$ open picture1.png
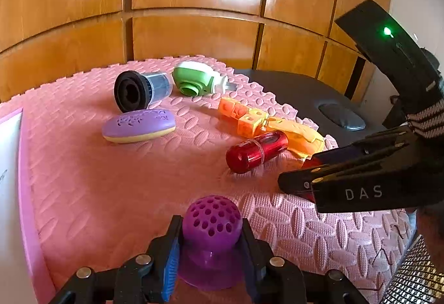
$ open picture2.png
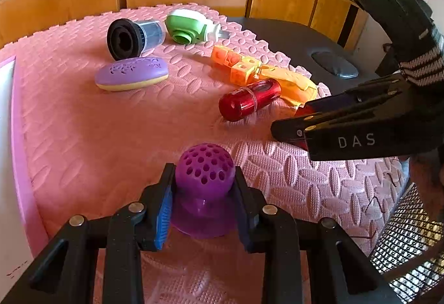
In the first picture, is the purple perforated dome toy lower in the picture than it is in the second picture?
yes
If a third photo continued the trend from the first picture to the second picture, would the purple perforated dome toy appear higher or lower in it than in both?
higher
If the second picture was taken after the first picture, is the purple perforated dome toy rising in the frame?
yes
